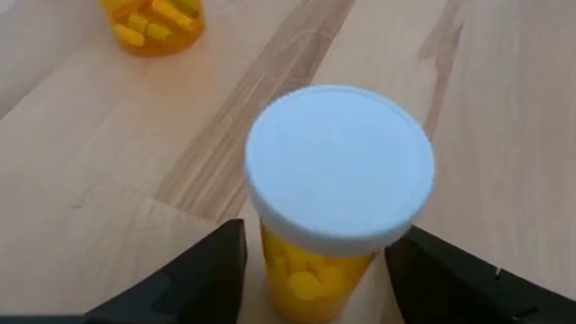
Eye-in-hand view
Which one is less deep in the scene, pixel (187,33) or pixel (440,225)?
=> pixel (440,225)
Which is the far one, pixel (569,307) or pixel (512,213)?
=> pixel (512,213)
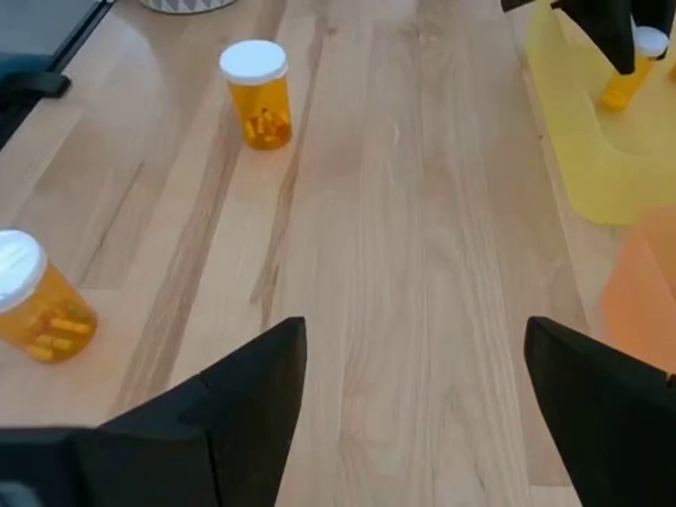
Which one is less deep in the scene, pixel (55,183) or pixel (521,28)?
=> pixel (55,183)
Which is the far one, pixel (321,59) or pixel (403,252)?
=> pixel (321,59)
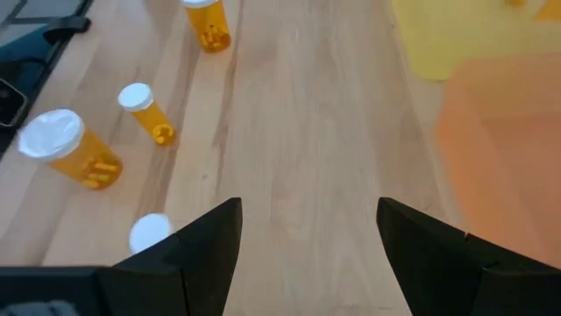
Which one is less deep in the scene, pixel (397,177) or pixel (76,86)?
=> pixel (397,177)
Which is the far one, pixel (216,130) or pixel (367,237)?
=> pixel (216,130)
